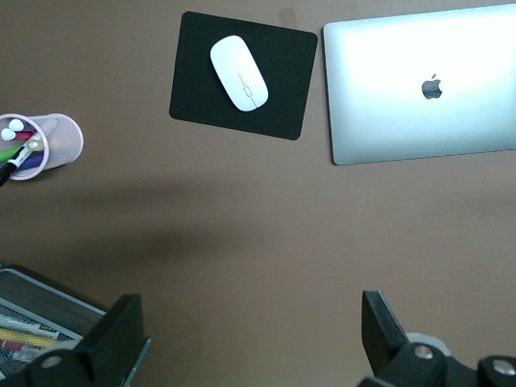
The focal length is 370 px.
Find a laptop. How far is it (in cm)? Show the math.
Position in the image: (425, 84)
Opposite edges: (426, 13), (440, 155)
Size in pixels = sqrt((440 - 426)^2 + (155 - 13)^2) = 143 px
Actual size: about 20.8 cm
Distance from the camera = focal length * actual size / size in pixels = 370 * 20.8 / 143 = 53.8 cm
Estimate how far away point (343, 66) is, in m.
0.547
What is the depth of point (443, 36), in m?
0.537
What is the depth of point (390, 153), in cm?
56.5
